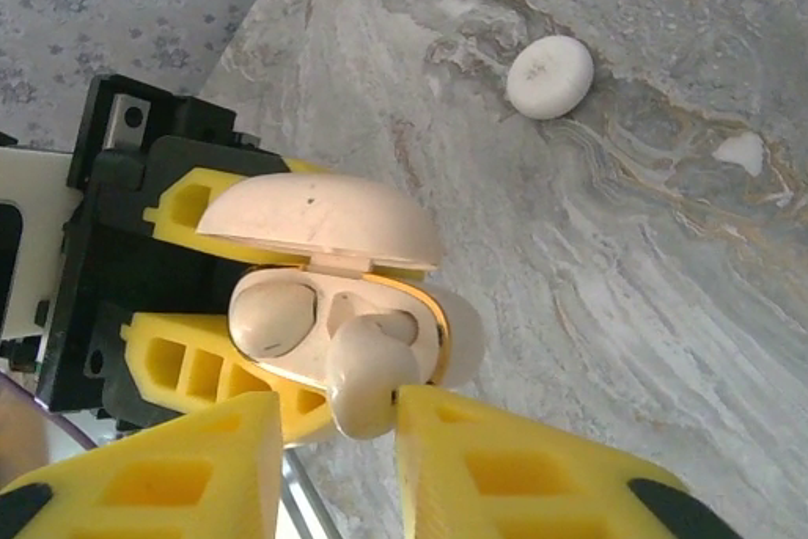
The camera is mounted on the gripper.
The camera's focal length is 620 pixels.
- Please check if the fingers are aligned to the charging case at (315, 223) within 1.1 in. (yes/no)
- Yes.
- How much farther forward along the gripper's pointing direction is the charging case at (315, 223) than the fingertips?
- 4.0 cm.
